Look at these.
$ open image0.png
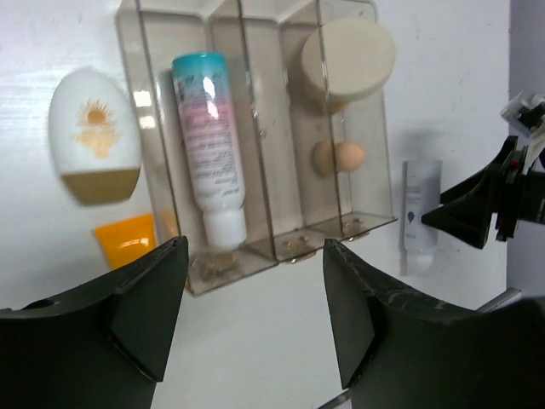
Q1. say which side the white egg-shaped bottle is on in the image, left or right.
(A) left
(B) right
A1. A

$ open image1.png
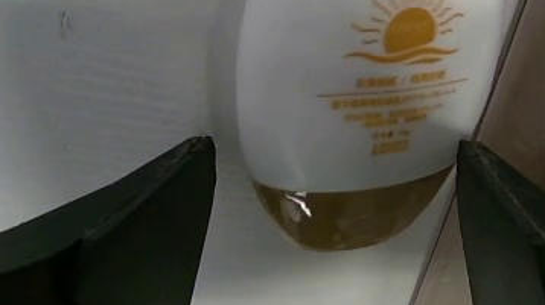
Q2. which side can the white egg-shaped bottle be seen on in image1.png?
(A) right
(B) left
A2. A

